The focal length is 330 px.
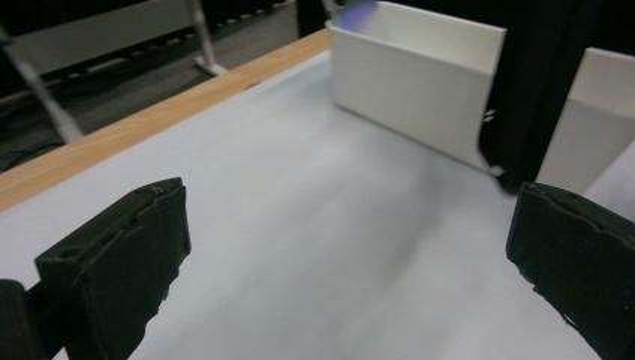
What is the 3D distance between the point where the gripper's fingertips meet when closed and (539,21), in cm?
13.1

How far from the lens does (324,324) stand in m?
0.211

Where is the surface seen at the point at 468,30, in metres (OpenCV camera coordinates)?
(0.151, -0.148, 0.321)

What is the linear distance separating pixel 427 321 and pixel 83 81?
6.968 ft

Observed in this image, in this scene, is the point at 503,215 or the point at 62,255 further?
the point at 503,215

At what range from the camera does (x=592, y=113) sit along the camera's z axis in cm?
21.3

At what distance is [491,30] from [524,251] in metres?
0.297

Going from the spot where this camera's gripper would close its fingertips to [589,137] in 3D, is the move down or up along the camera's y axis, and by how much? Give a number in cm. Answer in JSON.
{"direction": "up", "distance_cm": 3.6}

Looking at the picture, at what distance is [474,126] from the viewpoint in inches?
10.97

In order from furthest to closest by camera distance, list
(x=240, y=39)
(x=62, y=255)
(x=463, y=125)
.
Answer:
(x=240, y=39) > (x=463, y=125) > (x=62, y=255)

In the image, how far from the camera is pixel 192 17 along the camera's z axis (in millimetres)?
1585

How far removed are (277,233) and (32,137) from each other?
1692 mm

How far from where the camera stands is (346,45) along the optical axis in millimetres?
320

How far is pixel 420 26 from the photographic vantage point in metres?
0.351

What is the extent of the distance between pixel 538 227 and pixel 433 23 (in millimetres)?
322

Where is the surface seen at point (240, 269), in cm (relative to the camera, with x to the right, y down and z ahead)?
(-5.6, 6.6, 24.1)

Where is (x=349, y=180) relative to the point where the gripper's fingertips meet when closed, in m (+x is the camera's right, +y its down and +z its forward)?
(0.020, -0.006, 0.190)

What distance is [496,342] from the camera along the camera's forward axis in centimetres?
20.1

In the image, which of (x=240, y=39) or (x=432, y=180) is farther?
(x=240, y=39)

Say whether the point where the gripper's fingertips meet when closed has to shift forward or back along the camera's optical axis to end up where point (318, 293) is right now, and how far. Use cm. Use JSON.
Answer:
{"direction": "forward", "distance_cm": 11.4}

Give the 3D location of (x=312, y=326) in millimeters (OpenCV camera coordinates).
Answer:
(-3, 95, 211)

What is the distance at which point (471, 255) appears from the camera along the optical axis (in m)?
0.244

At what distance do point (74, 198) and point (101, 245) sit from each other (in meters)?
0.298

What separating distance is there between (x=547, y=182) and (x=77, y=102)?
1.957 metres

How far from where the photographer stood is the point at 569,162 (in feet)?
0.794

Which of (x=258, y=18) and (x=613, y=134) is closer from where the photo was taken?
(x=613, y=134)

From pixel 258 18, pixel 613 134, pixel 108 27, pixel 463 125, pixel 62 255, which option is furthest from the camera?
pixel 258 18
